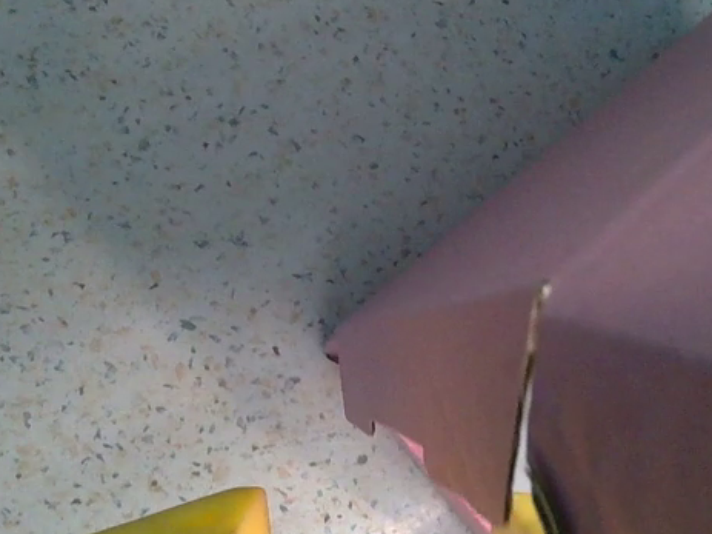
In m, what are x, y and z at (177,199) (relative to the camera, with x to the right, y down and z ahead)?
(-0.057, -0.021, 0.193)

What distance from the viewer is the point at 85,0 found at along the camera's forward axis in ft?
0.62

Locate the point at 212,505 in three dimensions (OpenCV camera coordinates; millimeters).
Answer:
(-20, 33, 82)

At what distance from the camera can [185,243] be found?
0.19 metres

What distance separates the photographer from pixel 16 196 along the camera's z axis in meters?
0.18

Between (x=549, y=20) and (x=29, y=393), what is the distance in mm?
221

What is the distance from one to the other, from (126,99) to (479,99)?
0.12m

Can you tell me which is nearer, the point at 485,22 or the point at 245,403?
the point at 245,403

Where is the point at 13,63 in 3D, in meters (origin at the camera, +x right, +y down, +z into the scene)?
(-0.102, -0.060, 0.184)

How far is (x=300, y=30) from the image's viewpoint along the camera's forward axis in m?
0.21

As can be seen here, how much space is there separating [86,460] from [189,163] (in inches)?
3.87

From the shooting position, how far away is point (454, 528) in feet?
0.69

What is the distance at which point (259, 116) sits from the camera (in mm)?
201

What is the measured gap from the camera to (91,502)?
0.599 ft

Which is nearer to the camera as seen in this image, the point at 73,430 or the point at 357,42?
the point at 73,430

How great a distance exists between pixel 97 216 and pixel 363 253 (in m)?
0.09

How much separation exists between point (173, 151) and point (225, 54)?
0.04 meters

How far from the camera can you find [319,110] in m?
0.21

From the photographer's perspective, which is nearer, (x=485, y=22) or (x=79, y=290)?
(x=79, y=290)

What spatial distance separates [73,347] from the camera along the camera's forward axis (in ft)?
0.60

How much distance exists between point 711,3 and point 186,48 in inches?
8.29
